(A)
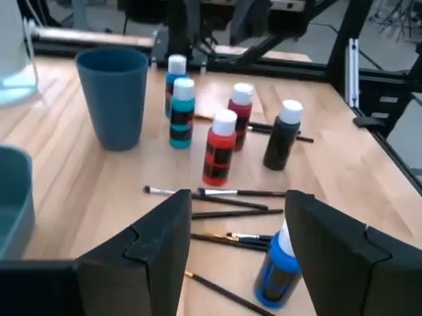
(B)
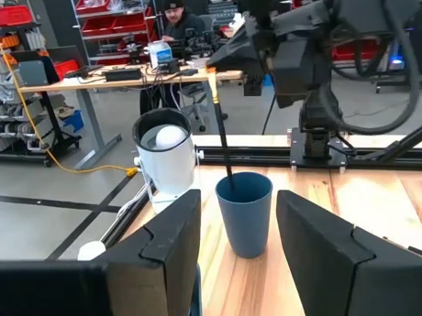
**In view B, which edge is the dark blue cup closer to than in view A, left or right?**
right

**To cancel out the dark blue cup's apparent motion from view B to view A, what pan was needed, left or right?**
left

